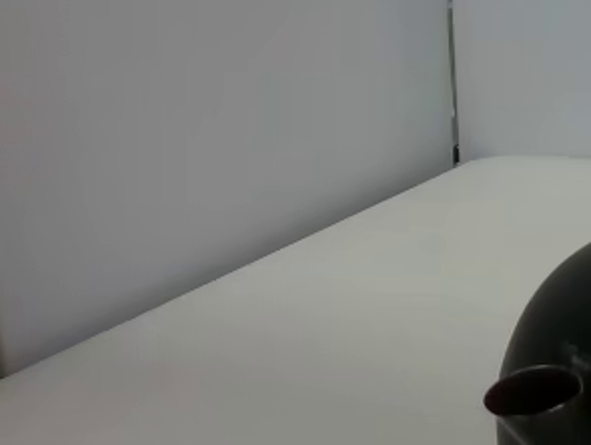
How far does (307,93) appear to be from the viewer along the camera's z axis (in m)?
0.652

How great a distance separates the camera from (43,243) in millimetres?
508

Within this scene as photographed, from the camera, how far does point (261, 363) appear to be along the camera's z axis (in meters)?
0.479

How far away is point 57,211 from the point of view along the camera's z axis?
0.513 meters

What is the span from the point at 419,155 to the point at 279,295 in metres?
0.223

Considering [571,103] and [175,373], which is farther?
[571,103]

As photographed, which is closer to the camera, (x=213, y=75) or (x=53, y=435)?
(x=53, y=435)

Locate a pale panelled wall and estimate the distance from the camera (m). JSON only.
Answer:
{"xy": [137, 77], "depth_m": 0.545}

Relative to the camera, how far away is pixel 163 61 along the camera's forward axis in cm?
55.7

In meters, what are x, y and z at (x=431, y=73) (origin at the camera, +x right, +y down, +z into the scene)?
(0.084, -0.092, 0.756)

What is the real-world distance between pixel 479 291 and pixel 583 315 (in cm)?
27.1

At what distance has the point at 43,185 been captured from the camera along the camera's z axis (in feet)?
1.658

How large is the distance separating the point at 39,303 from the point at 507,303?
0.197 meters

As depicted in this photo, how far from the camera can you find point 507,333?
483mm

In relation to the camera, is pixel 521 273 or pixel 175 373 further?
pixel 521 273

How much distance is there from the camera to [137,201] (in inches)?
21.73

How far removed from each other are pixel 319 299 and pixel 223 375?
3.57 inches

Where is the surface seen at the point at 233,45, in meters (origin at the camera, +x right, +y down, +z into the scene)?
(-0.030, -0.085, 0.598)
